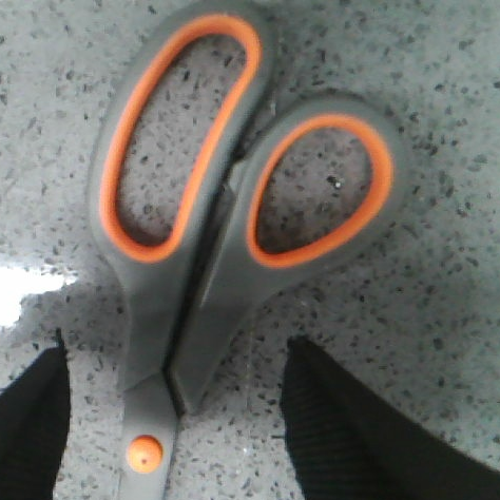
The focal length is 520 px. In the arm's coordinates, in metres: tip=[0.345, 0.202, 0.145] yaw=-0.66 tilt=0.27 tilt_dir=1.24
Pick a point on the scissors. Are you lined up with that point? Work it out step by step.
Scissors: at (187, 306)
Spot straight below the gripper: (189, 351)
Gap right in the picture ≈ -0.001 m
Gap up in the picture ≈ 0.012 m
Picture right, in the arm's axes = (cos(yaw), sin(yaw)) = (cos(-0.66), sin(-0.66)) = (0.790, -0.613)
Picture up, in the arm's axes = (-sin(yaw), cos(yaw)) = (0.613, 0.790)
Move = gap right × picture right + gap up × picture up = -0.001 × (0.790, -0.613) + 0.012 × (0.613, 0.790) = (0.007, 0.010) m
Goal = tip + move = (0.345, 0.202) + (0.007, 0.010) = (0.352, 0.212) m
Distance to move = √(0.007² + 0.010²) = 0.012 m
Lined up (within 0.02 m)? 0.012 < 0.02, so yes
